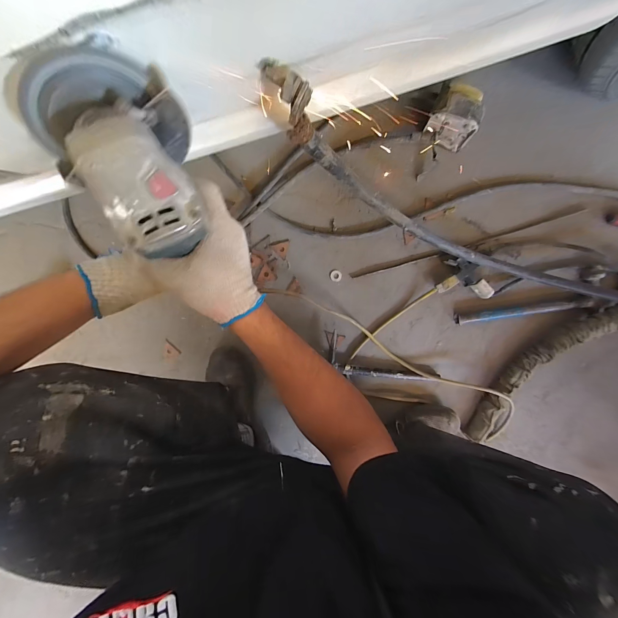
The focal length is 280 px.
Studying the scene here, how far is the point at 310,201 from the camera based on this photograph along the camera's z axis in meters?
0.59

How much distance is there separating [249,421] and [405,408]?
0.33m

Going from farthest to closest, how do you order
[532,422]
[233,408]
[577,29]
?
[532,422] → [233,408] → [577,29]

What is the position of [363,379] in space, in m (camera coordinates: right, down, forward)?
(0.116, 0.151, 0.601)

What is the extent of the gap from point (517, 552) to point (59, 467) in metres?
0.35

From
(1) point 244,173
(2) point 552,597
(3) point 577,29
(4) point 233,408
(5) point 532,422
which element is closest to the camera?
(2) point 552,597

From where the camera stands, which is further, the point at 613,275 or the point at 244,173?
the point at 613,275

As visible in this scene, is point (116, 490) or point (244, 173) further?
point (244, 173)

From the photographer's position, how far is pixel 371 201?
406 mm

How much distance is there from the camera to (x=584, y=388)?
732mm

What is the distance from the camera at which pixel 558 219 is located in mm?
582

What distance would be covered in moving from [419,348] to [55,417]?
0.59 meters

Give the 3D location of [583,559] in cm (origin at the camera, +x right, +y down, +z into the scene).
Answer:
(19.2, 17.5, 19.8)

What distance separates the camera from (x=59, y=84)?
17.3 cm

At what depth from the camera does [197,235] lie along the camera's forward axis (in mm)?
229

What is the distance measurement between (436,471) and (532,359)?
47.8cm

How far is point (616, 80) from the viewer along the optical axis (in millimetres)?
448

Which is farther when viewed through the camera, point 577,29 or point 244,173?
point 244,173

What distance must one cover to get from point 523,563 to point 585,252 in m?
0.71

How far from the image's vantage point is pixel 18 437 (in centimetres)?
19.3

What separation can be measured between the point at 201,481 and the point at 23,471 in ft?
0.52

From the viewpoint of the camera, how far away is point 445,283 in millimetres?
565

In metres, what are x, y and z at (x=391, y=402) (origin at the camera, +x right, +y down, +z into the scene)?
(0.179, 0.202, 0.610)
